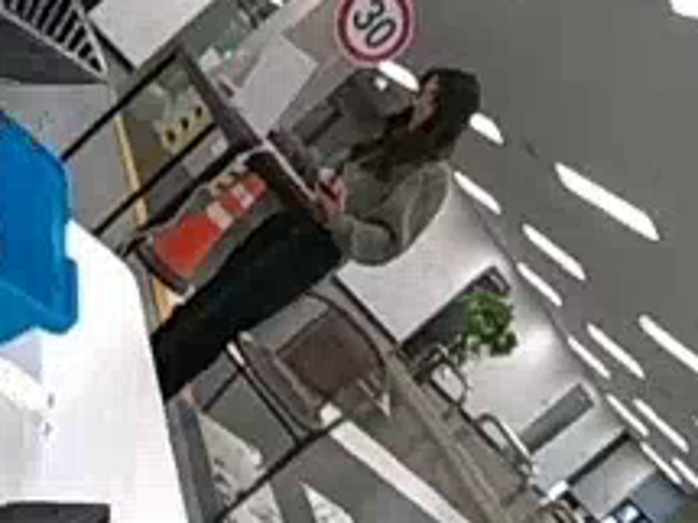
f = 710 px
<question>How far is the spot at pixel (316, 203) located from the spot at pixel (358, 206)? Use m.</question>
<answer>0.239m</answer>
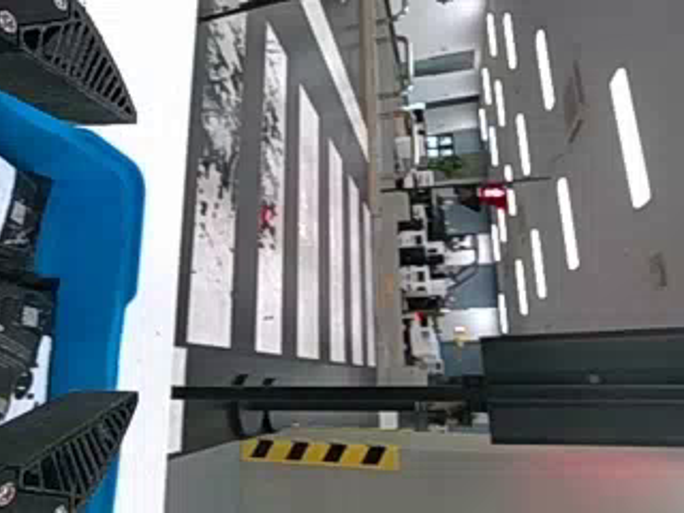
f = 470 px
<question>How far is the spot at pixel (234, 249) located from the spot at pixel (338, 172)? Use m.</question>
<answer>2.557m</answer>
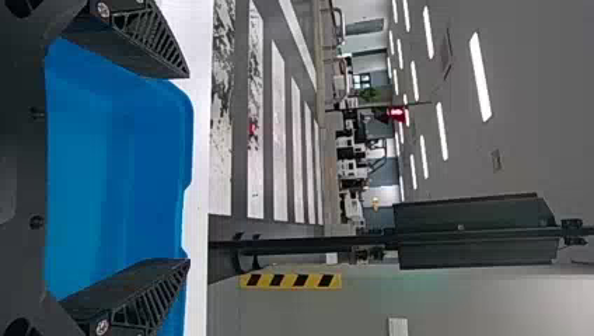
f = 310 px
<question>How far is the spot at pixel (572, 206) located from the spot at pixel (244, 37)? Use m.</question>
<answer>3.164m</answer>
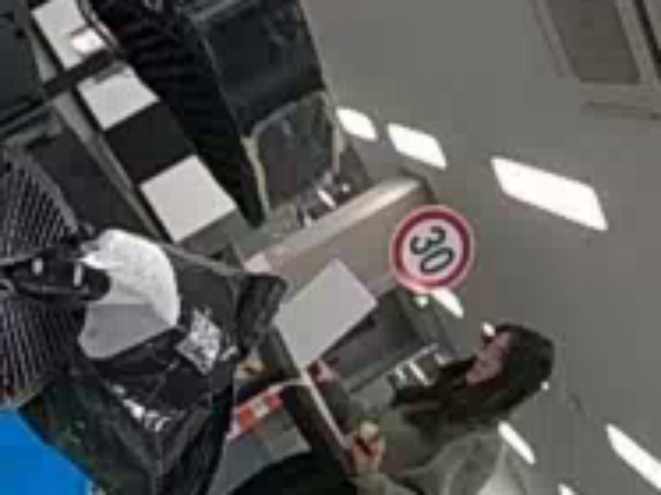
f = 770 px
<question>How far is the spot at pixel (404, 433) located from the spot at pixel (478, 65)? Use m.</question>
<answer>2.874m</answer>
